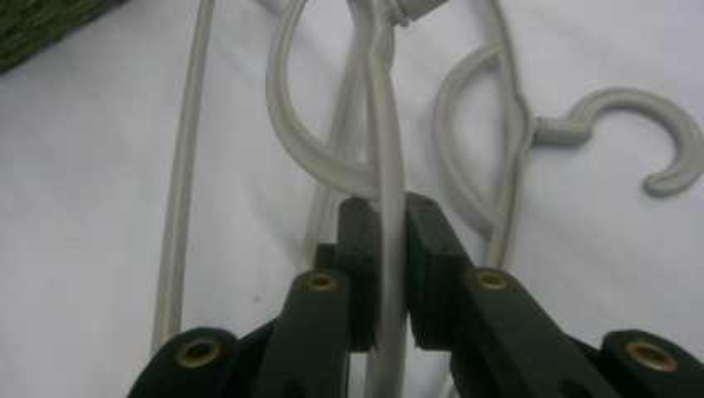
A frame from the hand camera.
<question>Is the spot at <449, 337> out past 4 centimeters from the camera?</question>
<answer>Yes</answer>
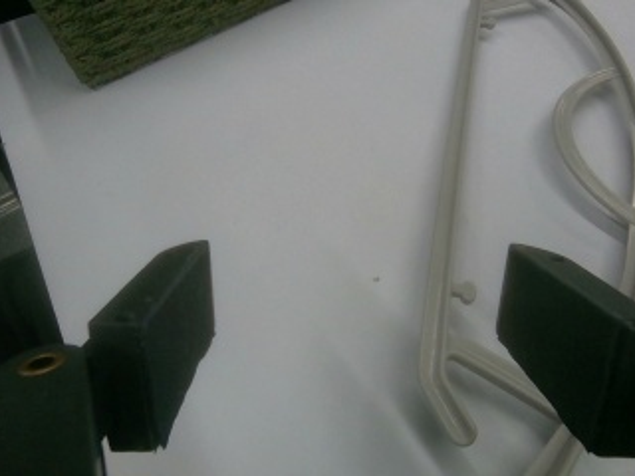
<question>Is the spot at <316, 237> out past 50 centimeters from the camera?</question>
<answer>No</answer>
